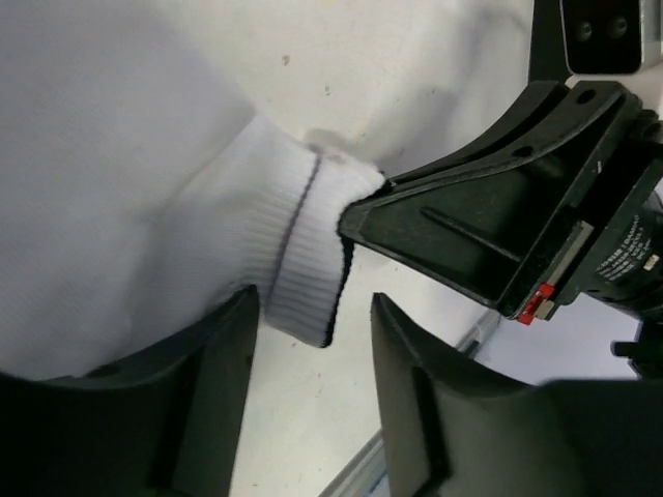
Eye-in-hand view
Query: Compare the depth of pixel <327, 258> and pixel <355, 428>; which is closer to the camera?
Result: pixel <327, 258>
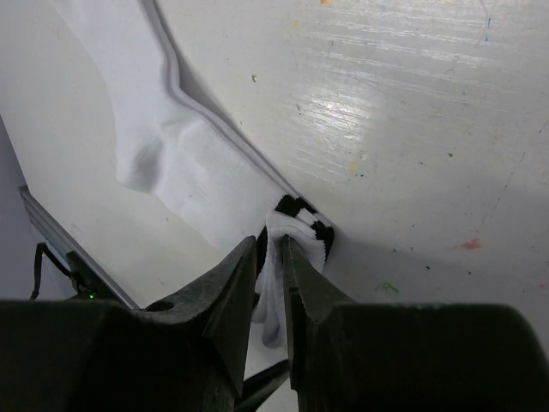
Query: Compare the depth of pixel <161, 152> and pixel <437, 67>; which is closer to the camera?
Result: pixel <437, 67>
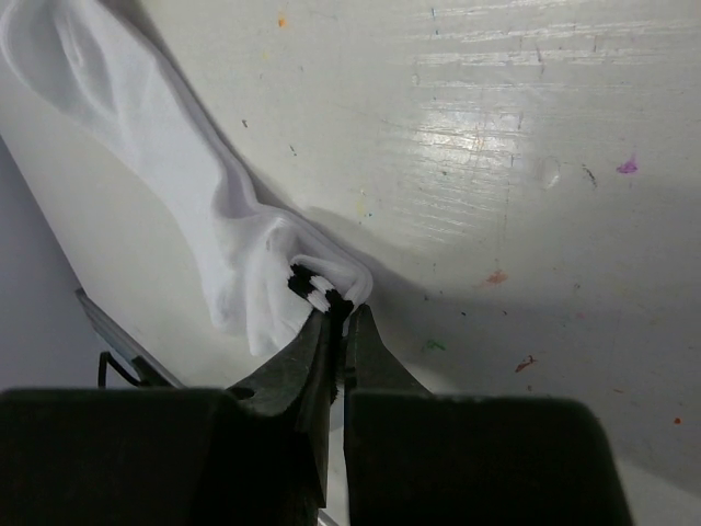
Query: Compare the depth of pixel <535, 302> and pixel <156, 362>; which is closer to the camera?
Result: pixel <535, 302>
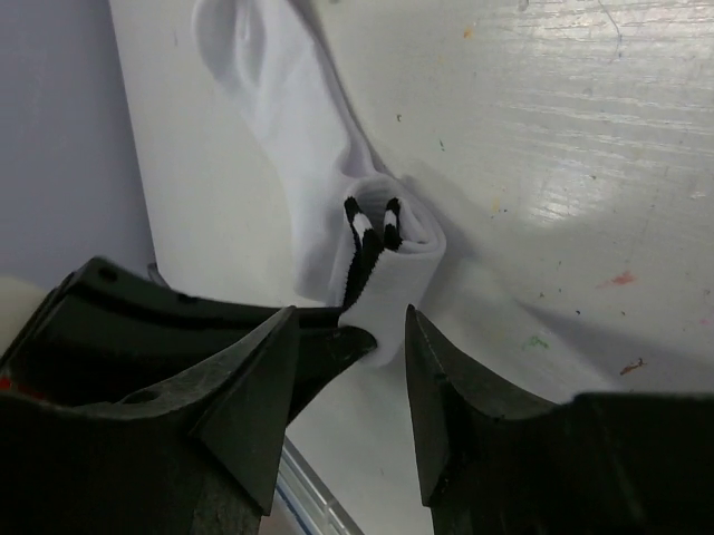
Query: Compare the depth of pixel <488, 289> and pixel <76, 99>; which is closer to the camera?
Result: pixel <488, 289>
